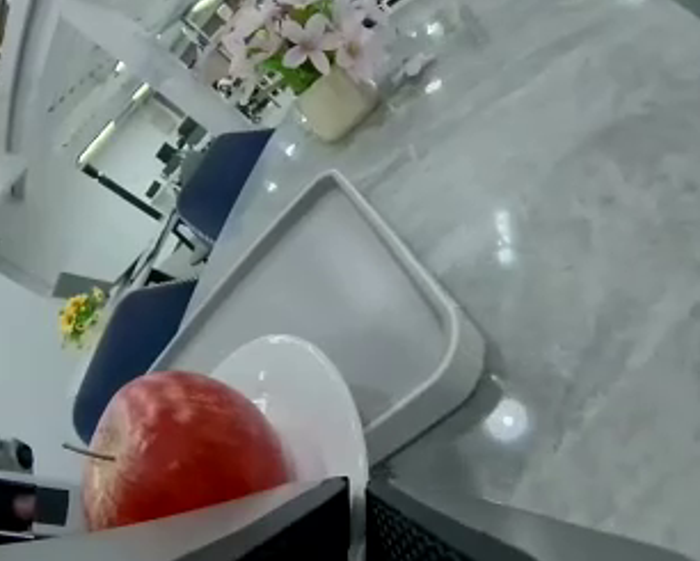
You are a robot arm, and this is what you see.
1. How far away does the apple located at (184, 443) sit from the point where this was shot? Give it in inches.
4.2 inches
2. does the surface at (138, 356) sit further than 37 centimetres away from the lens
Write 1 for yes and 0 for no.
1
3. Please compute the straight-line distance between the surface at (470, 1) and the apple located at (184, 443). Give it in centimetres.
64.9 centimetres
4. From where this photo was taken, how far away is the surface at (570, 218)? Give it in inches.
6.7 inches
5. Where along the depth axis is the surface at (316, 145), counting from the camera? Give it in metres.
0.501 metres
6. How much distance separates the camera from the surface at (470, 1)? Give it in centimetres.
45.0 centimetres
